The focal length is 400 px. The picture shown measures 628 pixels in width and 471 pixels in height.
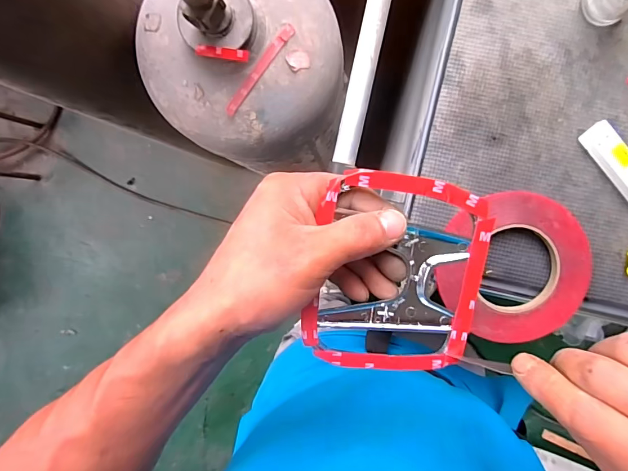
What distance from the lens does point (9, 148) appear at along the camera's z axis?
1.414 metres

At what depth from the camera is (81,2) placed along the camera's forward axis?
0.421m

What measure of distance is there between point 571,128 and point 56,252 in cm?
157.1

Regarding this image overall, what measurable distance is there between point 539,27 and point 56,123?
4.954 feet

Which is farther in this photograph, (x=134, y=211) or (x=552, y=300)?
(x=134, y=211)

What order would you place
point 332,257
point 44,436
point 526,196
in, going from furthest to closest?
point 526,196 > point 44,436 > point 332,257

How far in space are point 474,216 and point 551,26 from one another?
241 millimetres

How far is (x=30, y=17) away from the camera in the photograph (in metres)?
0.379

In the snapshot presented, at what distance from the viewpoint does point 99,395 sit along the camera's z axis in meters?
0.244

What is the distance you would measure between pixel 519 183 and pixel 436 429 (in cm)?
23.2

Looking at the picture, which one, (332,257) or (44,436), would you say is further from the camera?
(44,436)

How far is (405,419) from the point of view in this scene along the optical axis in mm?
345

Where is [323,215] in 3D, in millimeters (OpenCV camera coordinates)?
(6, -11, 229)

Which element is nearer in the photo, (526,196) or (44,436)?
(44,436)

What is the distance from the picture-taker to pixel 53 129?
1.411 meters

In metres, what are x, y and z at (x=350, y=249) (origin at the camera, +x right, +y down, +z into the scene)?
(0.019, 0.007, 0.207)

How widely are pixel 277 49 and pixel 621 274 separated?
16.45 inches

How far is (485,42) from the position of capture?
349mm

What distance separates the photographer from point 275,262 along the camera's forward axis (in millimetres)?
203

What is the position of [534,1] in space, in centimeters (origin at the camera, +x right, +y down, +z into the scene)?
(19.6, -20.8, 34.1)

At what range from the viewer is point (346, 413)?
1.171 ft

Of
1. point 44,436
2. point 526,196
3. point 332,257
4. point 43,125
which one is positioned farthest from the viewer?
point 43,125
